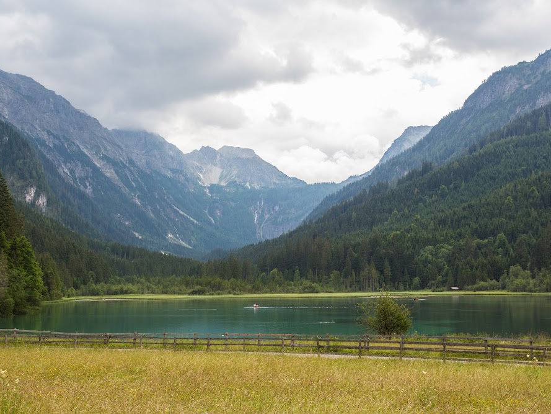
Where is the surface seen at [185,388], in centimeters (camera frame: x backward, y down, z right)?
(-2373, 838, -417)

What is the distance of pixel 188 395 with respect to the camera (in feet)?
73.7

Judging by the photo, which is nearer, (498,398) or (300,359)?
(498,398)

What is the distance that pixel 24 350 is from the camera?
131 ft

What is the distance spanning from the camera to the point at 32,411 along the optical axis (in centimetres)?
1803

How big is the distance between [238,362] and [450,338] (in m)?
27.3

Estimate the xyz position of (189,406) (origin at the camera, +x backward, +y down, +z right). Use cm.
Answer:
(-1972, 763, -328)

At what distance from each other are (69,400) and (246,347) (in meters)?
29.5

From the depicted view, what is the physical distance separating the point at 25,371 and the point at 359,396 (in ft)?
58.3

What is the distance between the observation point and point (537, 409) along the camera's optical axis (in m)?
20.7

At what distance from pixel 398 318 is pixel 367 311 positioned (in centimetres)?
737

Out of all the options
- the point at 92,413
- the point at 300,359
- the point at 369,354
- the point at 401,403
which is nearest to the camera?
the point at 92,413

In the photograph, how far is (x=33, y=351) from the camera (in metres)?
39.5

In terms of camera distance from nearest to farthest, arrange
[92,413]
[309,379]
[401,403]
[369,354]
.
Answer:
[92,413] → [401,403] → [309,379] → [369,354]

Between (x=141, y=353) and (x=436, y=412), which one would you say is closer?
(x=436, y=412)

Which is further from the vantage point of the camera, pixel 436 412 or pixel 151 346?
pixel 151 346

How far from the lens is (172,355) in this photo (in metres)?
36.6

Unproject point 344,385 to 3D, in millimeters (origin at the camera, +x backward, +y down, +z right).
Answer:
(-25115, 8667, 3332)

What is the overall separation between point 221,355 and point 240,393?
15.1 m

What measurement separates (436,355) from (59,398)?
93.7 feet

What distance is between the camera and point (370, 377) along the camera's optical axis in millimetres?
27226

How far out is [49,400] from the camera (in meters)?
19.7

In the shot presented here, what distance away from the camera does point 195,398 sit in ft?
71.4
